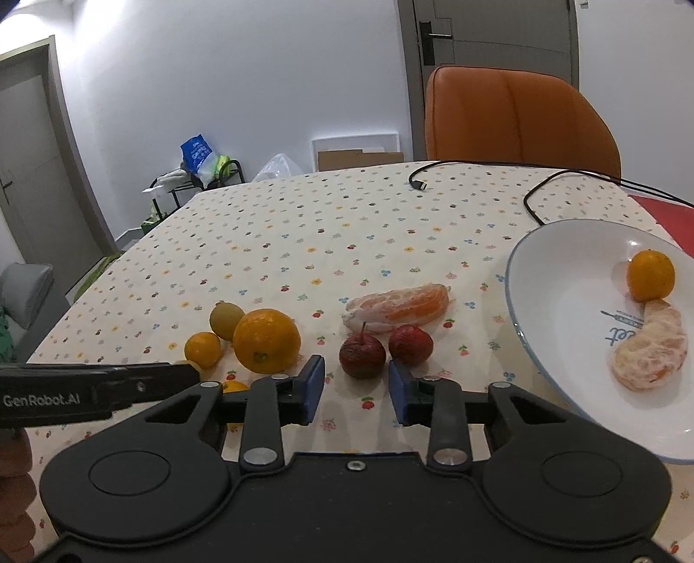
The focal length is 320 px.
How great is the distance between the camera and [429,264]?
0.255 meters

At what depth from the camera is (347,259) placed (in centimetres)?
28.0

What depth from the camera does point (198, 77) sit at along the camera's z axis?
1430 millimetres

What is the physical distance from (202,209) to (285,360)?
367mm

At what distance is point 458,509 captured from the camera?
42mm

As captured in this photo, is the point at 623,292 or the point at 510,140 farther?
the point at 510,140

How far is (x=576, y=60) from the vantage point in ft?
3.341

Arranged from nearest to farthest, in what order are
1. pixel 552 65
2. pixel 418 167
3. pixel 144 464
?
pixel 144 464 → pixel 418 167 → pixel 552 65

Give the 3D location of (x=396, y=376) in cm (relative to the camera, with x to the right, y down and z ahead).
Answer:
(1.5, 3.4, 11.8)

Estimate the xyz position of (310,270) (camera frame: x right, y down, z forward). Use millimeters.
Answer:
(-38, -14, 273)

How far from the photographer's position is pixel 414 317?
19.7 cm

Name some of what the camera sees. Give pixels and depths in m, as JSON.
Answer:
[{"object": "peeled citrus portion", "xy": [399, 306], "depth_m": 0.196}, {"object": "white plate", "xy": [564, 303], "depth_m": 0.191}, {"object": "orange chair", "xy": [516, 117], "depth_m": 0.535}]

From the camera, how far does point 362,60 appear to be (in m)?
1.309

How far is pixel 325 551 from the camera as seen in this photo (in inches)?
1.36

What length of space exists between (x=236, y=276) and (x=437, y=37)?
1.539 meters

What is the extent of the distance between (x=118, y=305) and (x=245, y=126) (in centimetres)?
167.1

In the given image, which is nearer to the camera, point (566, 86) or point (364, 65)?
point (566, 86)

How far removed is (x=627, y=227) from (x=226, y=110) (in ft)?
6.322
